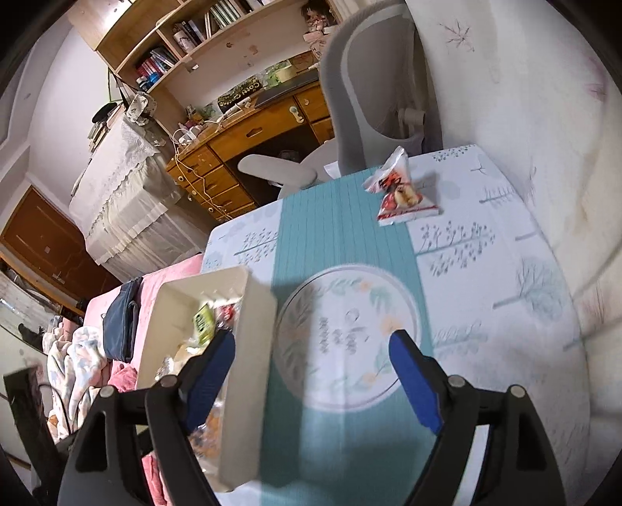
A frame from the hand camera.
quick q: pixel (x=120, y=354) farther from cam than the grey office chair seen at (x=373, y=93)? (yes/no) yes
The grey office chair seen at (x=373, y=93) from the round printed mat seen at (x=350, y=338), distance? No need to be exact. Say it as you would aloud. seventeen inches
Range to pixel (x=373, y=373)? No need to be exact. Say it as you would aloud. ten inches
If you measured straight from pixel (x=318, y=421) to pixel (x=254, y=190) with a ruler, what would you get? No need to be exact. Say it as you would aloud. fifty-two inches
